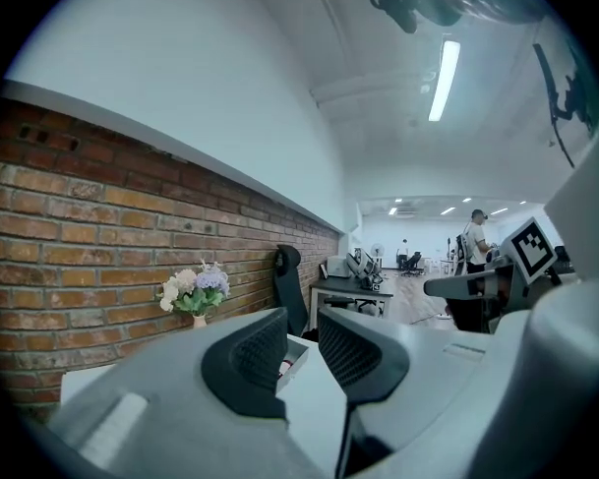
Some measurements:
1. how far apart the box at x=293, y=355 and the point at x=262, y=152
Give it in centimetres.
85.7 cm
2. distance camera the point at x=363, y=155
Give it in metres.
2.646 m
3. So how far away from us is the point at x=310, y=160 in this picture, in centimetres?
117.8 cm
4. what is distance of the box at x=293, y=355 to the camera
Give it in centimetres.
44.5 cm
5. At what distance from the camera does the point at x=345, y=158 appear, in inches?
111.3 in
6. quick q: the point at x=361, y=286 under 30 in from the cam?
no
